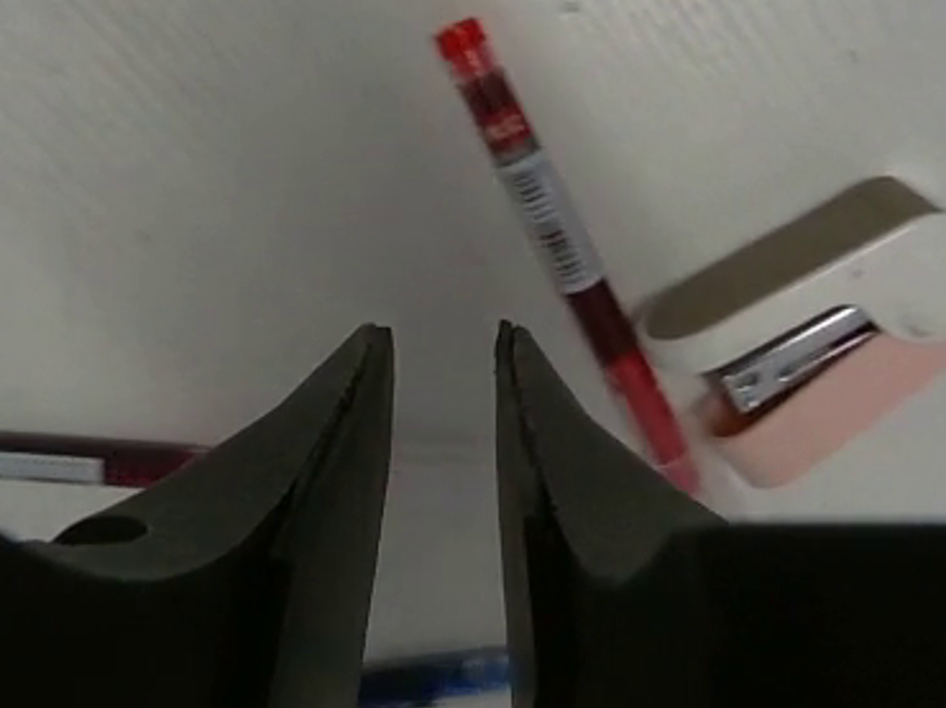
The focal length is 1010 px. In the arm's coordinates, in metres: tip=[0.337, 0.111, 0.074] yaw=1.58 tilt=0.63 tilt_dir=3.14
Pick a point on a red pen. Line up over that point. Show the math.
Red pen: pixel (525, 172)
Going straight down, the gripper lands at: (451, 243)
Error right in the picture ~ 0.015 m
Error up in the picture ~ 0.016 m
Picture right, in the arm's axes = (cos(yaw), sin(yaw)) = (cos(1.58), sin(1.58)) = (-0.009, 1.000)
Picture up, in the arm's axes = (-sin(yaw), cos(yaw)) = (-1.000, -0.009)
Move = error right * picture right + error up * picture up = 0.015 * (-0.009, 1.000) + 0.016 * (-1.000, -0.009) = (-0.016, 0.015) m
New position = tip + move = (0.337, 0.111) + (-0.016, 0.015) = (0.321, 0.126) m
Length of the move = sqrt((-0.016)**2 + 0.015**2) = 0.022 m
Lined up to begin with (within 0.02 m)? 0.022 >= 0.02, so no
